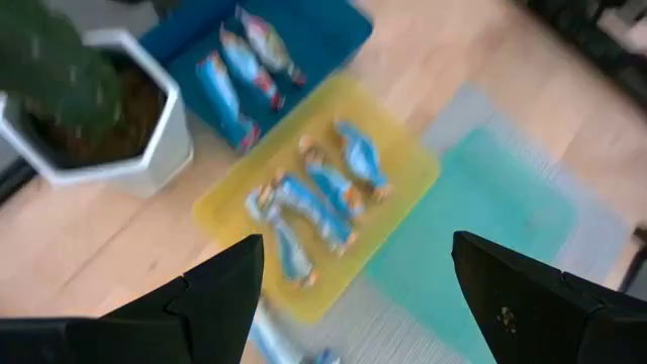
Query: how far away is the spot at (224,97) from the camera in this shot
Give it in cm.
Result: roughly 41.7 centimetres
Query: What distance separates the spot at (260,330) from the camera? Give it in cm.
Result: roughly 38.2 centimetres
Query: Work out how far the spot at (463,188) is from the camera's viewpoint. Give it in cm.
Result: roughly 48.7 centimetres
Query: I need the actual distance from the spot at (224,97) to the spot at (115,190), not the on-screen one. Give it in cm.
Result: roughly 17.7 centimetres
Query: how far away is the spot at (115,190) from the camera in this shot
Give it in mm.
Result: roughly 400 millimetres
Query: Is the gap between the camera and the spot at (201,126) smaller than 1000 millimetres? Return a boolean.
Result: true
